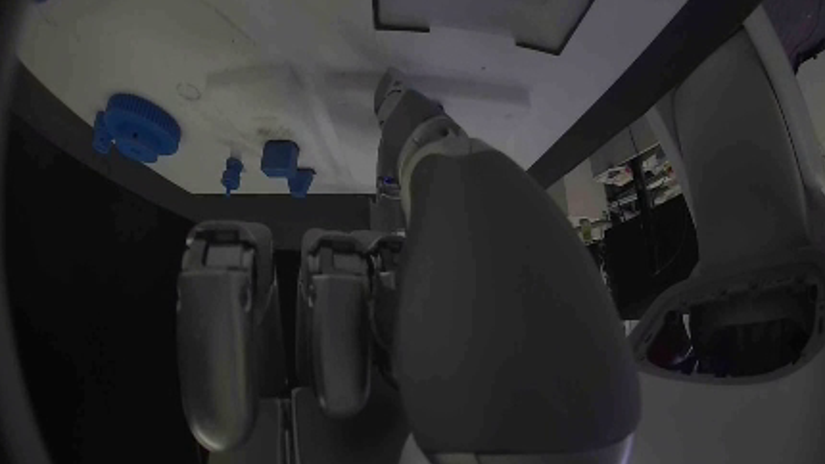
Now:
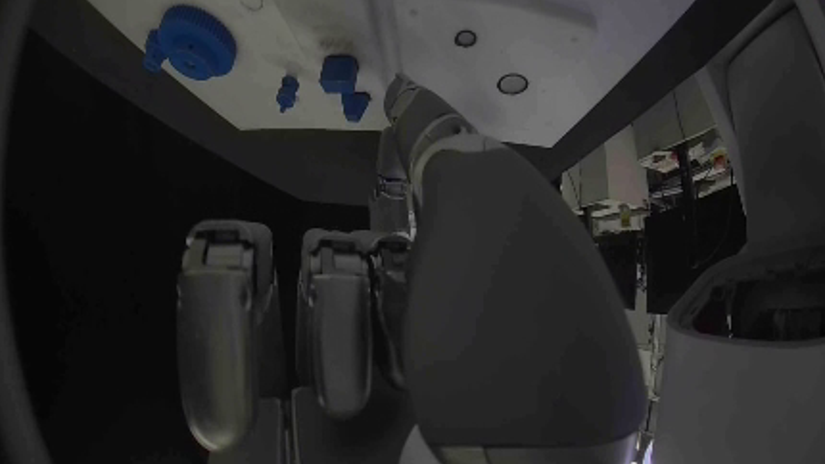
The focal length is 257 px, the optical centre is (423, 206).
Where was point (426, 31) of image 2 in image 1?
[359, 120]
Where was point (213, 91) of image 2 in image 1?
[164, 167]
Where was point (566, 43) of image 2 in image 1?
[501, 118]
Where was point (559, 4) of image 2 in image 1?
[491, 84]
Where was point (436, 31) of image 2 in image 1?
[369, 118]
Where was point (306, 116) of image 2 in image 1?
[255, 184]
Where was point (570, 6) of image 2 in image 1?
[503, 84]
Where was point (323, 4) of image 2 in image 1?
[256, 99]
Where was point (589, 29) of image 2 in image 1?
[523, 104]
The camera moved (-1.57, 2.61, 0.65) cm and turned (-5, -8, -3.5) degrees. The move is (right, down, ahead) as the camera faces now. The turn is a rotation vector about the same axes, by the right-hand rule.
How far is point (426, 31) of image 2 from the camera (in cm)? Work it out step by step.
Same point in image 1: (359, 120)
Lens distortion: too large to triangulate
Depth ~ 13.2 cm
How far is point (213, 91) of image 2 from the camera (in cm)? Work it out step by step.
Same point in image 1: (164, 167)
Lens distortion: too large to triangulate
Depth ~ 19.2 cm
